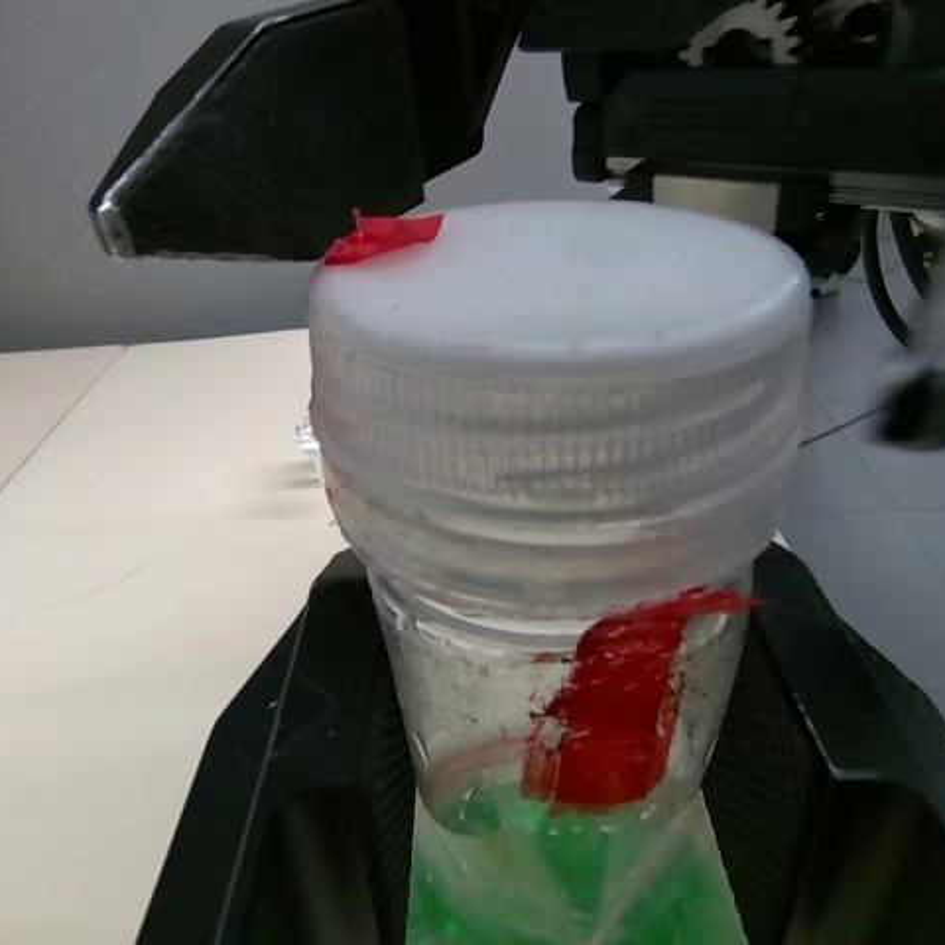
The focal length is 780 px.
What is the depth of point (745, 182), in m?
0.10
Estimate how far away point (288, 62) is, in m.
0.08
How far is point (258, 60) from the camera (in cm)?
7.3
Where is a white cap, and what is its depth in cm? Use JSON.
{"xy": [508, 467], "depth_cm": 5.2}
